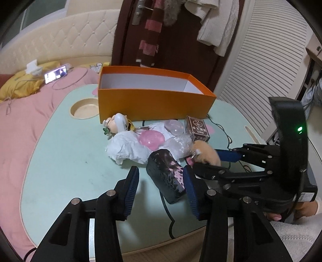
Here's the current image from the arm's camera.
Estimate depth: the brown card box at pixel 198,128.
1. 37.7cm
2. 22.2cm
2

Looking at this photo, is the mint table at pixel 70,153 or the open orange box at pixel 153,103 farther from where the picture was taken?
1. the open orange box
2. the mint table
1

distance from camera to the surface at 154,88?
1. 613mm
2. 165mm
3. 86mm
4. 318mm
4

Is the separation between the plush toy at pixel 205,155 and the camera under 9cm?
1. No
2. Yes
1

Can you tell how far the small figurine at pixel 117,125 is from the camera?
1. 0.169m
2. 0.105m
1

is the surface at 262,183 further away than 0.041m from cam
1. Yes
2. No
1

